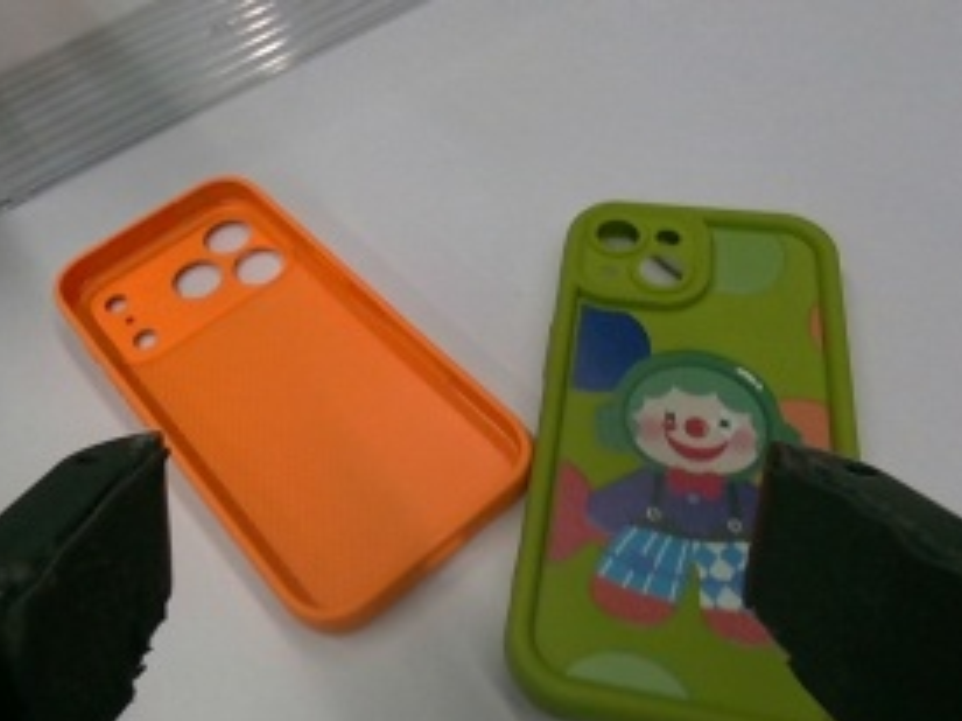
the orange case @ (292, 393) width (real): 0.074 m
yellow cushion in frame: NO
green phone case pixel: (687, 456)
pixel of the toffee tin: Can't see any toffee tin
